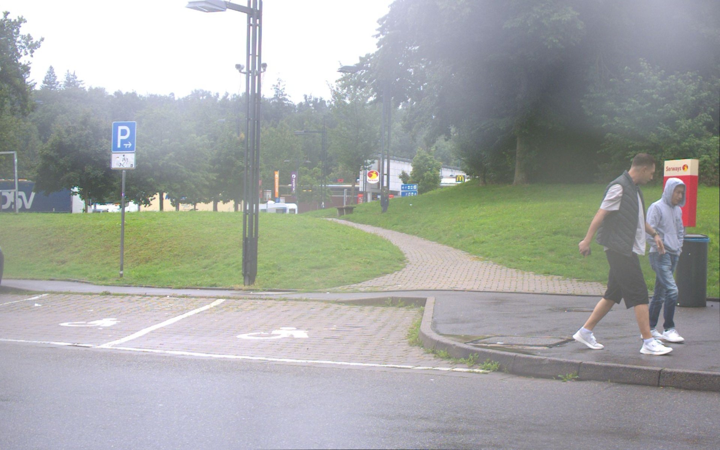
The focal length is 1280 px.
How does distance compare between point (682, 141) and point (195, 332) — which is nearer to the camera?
point (195, 332)

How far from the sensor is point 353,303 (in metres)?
19.6

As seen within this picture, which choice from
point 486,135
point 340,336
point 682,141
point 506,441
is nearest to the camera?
point 506,441

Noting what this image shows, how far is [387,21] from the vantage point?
4426 centimetres

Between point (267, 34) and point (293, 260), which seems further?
point (293, 260)

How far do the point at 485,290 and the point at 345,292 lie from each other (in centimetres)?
259

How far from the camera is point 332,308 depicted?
62.9 feet

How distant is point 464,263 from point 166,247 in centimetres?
688

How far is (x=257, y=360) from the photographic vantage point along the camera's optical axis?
1332 cm

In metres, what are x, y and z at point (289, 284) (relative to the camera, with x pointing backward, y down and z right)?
(-23.41, 1.15, -1.24)

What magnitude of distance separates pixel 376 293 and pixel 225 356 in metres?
6.95

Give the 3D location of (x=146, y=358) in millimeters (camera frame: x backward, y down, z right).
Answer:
(-13463, 1433, -2218)

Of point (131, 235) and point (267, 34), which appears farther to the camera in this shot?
point (131, 235)

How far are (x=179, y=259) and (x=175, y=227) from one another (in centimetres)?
271

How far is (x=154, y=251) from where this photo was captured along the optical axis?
28290 millimetres

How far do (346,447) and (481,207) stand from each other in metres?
32.0

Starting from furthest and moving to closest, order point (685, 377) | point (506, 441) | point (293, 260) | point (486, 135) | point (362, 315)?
point (486, 135) → point (293, 260) → point (362, 315) → point (685, 377) → point (506, 441)

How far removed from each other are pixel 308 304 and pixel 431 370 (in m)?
7.65

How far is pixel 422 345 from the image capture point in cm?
1430

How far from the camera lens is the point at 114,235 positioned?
3011 centimetres

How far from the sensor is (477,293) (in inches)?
779

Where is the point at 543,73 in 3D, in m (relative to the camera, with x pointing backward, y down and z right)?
(-46.59, -5.28, 6.73)

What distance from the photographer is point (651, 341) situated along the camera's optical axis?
11886 millimetres
